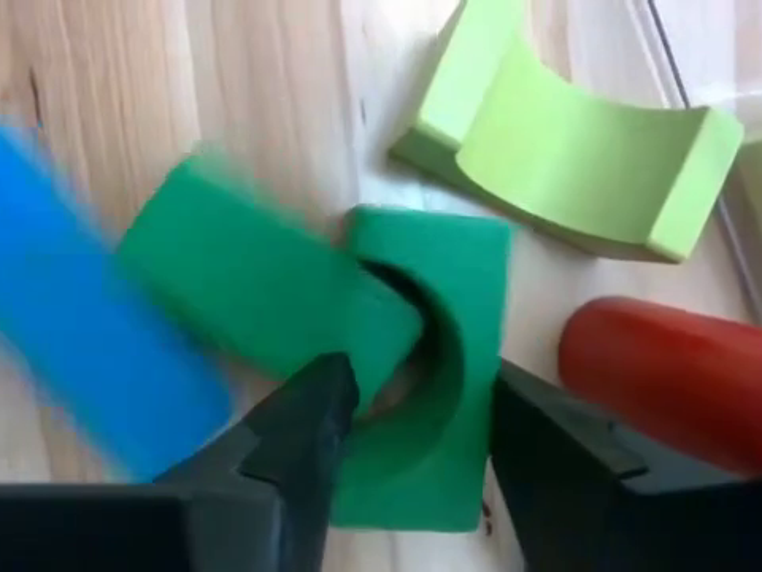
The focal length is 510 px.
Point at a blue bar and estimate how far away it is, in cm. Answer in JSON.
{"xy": [45, 286], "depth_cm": 9.6}
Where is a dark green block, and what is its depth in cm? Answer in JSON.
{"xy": [264, 307], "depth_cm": 10.0}
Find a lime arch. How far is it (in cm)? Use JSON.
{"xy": [562, 146], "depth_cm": 10.6}
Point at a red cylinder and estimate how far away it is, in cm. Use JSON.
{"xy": [691, 377], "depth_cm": 8.5}
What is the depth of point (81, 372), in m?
0.098
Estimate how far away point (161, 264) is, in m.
0.097
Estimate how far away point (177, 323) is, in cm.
9.9
